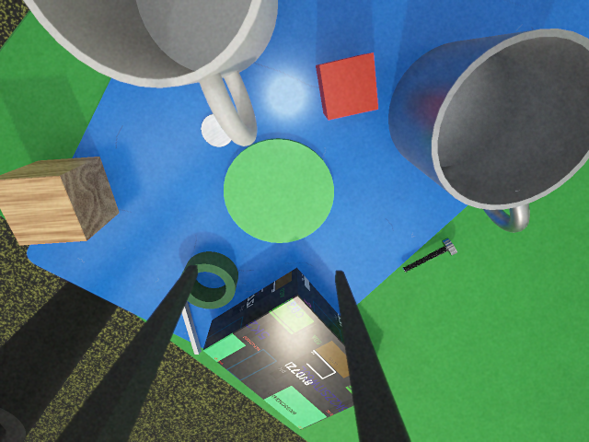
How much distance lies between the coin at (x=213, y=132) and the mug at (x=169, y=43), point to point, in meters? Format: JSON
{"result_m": 0.059}

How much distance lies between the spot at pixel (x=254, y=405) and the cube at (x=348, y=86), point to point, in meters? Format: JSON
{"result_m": 1.972}

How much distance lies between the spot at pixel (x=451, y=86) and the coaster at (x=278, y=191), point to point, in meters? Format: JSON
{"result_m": 0.135}

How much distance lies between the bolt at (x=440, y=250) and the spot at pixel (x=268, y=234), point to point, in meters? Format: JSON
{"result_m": 0.146}

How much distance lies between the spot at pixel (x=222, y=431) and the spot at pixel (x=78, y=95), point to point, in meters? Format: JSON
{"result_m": 2.167}

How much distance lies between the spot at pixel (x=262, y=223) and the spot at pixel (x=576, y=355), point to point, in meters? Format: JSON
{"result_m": 0.372}

